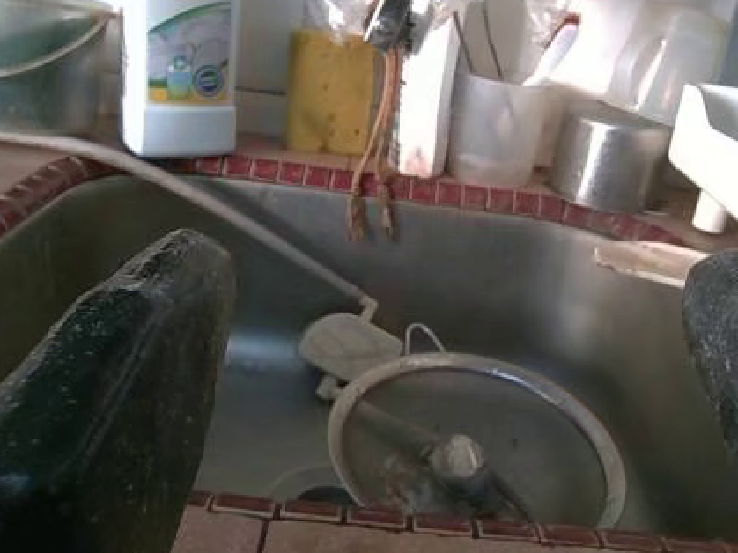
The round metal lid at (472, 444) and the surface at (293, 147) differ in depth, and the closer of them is the round metal lid at (472, 444).
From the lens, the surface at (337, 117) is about 54 centimetres away.
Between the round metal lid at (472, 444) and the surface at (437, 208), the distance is 17 centimetres.
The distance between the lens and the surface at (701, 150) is 44 centimetres.
